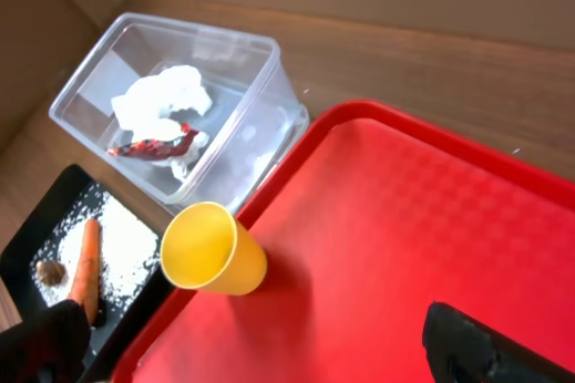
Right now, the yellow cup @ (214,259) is twenty-six centimetres from the gripper tips.
